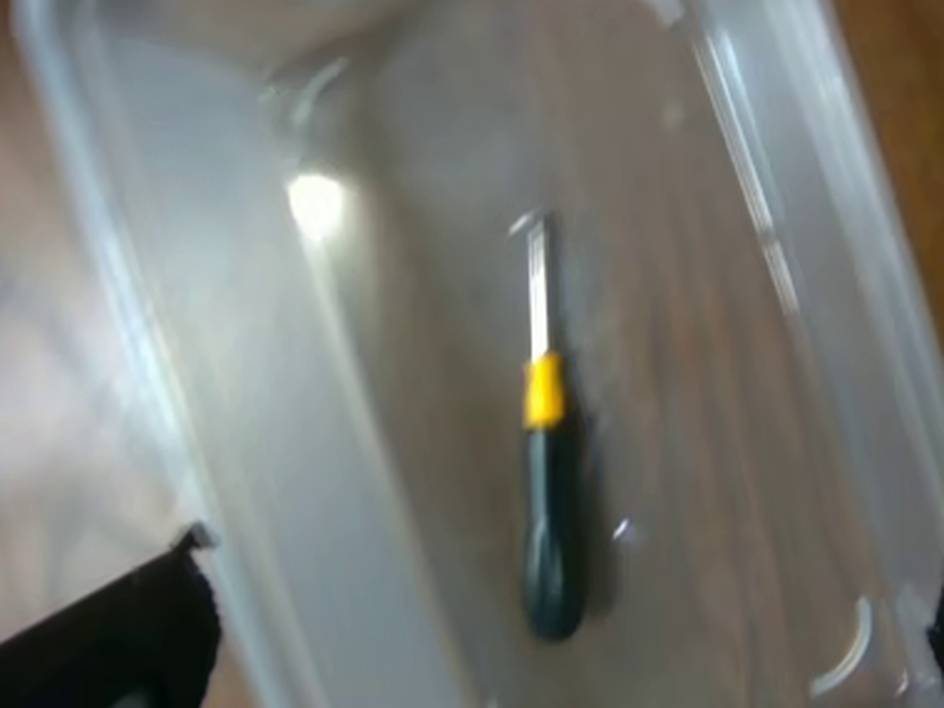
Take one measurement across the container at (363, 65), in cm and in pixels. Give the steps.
Real size ≈ 18.5 cm
Edges: (166, 451), (895, 216)
Apparent size = √((895 − 166)² + (451 − 216)²) = 766 px
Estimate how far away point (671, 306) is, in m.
0.287
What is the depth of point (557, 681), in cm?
30.3
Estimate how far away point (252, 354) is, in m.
0.254
